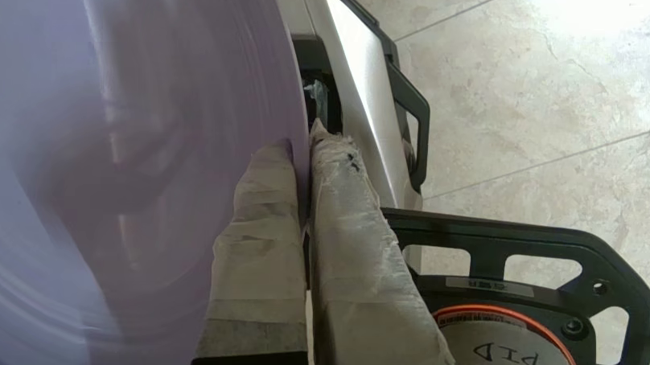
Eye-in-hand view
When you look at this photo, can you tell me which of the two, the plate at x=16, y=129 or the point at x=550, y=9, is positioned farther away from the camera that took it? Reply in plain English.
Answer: The point at x=550, y=9 is further away.
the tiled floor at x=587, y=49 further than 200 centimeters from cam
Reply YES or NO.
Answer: NO.
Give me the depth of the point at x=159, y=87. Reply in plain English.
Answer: Depth: 16.8 centimeters.
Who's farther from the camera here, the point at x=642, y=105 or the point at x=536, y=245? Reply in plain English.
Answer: I think the point at x=642, y=105.
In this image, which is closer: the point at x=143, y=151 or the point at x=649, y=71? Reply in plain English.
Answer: The point at x=143, y=151 sits closer.
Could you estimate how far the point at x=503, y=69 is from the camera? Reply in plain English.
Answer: It's 99.8 centimeters away.
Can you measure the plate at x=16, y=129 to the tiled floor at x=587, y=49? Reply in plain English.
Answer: 98.3 centimeters
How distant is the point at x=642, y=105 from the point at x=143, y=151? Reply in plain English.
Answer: Straight line: 101.0 centimeters.
